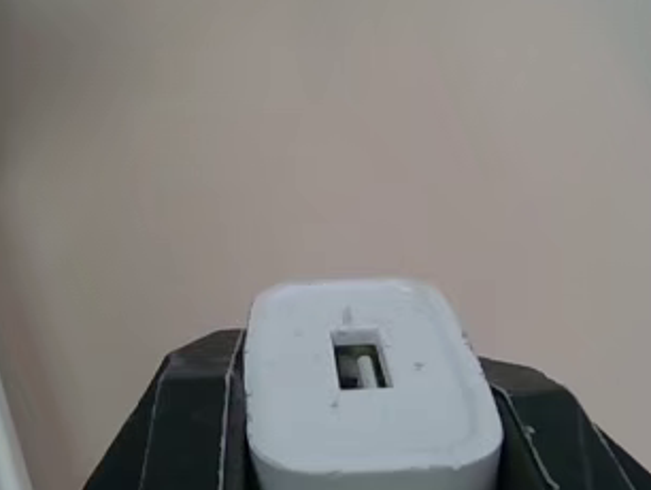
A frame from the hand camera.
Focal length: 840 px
Work out how far the small white rounded plastic charger seen at 373,480 is from the camera's viewpoint. Measure in cm. Just the number. -> 6.9
What's the distance from my viewpoint to pixel 290,427 in cm? Just the number. -> 7.3
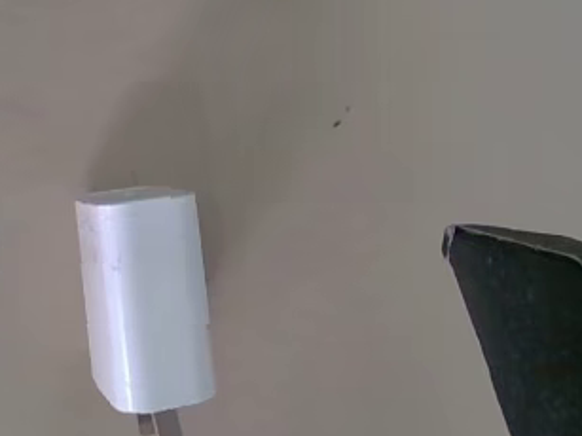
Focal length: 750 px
Work out how far the charger seen at 145,298 is from the camera's viewpoint. Measure in cm. Just the number. -> 16.1
What's the distance from my viewpoint to pixel 12,156 in cm? Just the number. -> 17.6
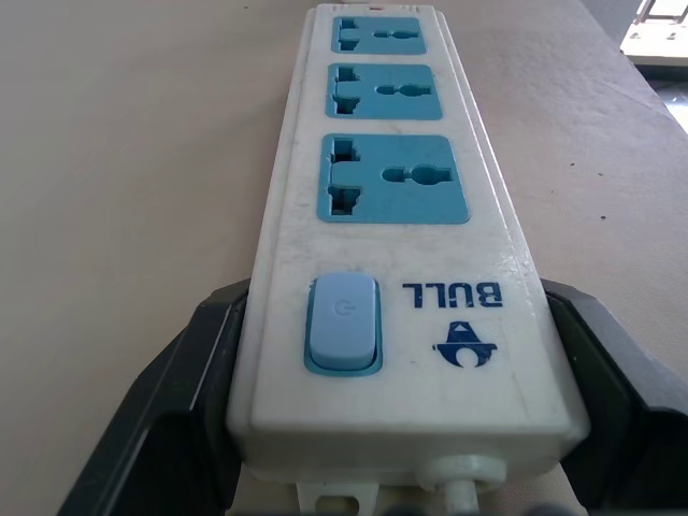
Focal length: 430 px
Work out how far pixel 407,255 is from the camera's viewpoint. Measure in cm. Just the number. -> 8.5
What's the distance from my viewpoint to the pale blue switch seen at 342,323 in cm? Just the number. -> 7.2
